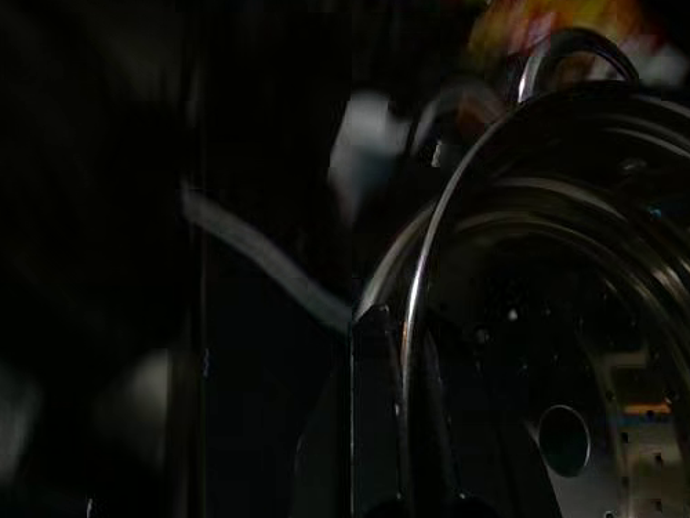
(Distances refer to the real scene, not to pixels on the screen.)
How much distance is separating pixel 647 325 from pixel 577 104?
0.097 metres

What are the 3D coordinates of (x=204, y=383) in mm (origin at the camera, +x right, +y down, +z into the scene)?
(-60, 53, 243)

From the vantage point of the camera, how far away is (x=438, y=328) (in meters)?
0.090

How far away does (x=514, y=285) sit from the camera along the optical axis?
0.191 meters

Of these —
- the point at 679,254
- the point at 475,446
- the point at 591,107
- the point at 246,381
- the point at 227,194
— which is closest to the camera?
the point at 475,446

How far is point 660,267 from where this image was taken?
7.75 inches

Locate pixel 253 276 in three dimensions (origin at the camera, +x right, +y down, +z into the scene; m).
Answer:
(-0.047, 0.009, 0.290)

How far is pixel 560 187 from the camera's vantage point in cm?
18.4

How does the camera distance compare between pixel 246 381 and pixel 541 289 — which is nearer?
pixel 541 289

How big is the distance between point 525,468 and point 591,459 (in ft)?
0.477

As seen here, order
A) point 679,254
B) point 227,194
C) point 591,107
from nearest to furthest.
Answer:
1. point 591,107
2. point 679,254
3. point 227,194

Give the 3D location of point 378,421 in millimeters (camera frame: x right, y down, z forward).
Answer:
(5, 22, 77)

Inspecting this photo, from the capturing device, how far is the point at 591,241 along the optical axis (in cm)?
19.6

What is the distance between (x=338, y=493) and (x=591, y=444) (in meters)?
0.157

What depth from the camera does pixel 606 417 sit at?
0.200m

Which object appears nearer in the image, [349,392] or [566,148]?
[349,392]

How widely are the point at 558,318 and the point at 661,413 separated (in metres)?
0.050

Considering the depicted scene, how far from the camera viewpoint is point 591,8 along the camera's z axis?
51.6 cm

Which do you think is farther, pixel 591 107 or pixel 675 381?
pixel 675 381

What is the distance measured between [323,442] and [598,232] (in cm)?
15.5

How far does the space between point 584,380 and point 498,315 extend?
0.045m

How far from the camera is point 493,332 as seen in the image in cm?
18.8

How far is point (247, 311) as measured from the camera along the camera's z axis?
0.275m
